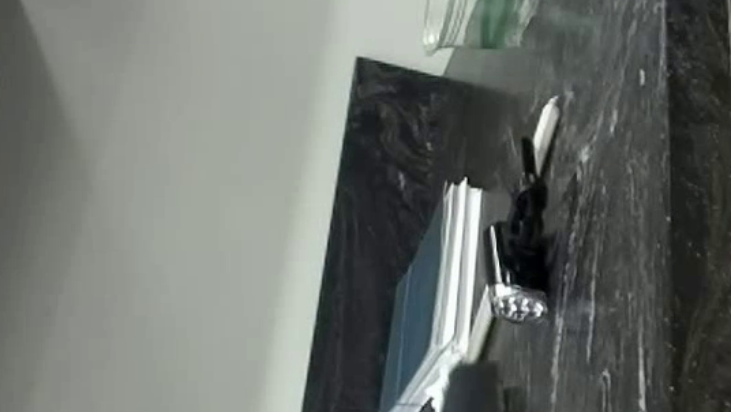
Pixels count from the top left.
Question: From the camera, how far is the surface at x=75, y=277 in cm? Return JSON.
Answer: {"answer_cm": 103.5}

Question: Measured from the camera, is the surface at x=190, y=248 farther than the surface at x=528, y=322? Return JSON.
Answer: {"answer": true}

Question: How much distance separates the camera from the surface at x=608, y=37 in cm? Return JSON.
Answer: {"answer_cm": 59.5}

